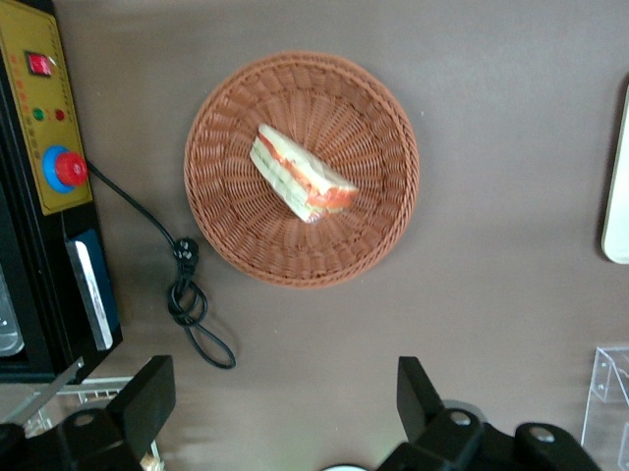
For a person facing the camera, which one is on their left, the sandwich or the red button at (59, 167)? the sandwich
If this photo were printed on thin paper and held up to a light, would the sandwich look to the right or left of the red button at (59, 167) when seen from the back? left
